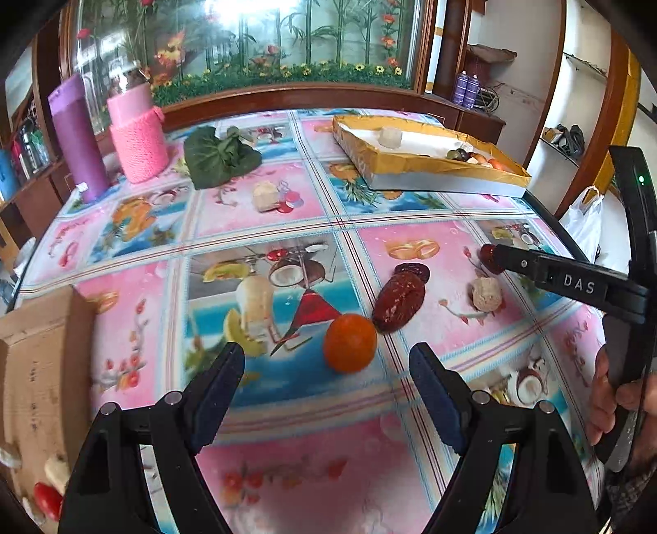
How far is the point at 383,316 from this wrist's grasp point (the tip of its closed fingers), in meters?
0.039

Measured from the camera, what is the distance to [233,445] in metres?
0.110

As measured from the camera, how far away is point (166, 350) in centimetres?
14.1

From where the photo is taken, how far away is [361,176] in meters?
0.281

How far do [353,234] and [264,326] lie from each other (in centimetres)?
11.1

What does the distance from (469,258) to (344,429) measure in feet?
0.606

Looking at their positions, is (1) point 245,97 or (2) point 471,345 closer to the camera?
(2) point 471,345

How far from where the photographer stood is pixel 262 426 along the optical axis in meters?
0.119

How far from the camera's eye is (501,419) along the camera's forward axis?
0.056 meters

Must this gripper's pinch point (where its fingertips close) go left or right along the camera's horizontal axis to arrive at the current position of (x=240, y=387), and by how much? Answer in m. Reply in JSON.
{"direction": "left", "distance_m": 0.051}

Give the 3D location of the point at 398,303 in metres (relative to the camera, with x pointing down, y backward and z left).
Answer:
(0.016, -0.150, -0.043)

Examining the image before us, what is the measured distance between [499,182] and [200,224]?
1.262ft

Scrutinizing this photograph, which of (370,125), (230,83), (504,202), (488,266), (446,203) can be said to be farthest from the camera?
(230,83)

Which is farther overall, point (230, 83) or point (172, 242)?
point (230, 83)

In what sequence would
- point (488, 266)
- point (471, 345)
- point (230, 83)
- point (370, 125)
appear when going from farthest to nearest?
point (230, 83)
point (370, 125)
point (488, 266)
point (471, 345)

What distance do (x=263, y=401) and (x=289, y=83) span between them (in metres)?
1.260

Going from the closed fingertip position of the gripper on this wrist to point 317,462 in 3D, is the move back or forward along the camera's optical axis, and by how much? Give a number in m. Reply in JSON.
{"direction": "back", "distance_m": 0.022}

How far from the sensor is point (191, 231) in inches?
8.46

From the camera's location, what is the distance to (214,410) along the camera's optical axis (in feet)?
0.243

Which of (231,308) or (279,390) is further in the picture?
(231,308)

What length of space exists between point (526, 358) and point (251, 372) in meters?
0.204

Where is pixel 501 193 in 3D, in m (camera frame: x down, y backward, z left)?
(-0.125, -0.300, -0.264)

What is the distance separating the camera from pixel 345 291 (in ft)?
0.594

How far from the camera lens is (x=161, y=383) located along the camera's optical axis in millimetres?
126

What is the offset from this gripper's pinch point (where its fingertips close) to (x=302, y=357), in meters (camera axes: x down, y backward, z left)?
(0.015, -0.018, 0.015)

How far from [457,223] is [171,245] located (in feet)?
0.956

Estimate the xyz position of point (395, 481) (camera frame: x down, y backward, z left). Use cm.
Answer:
(11.2, -10.0, -3.7)
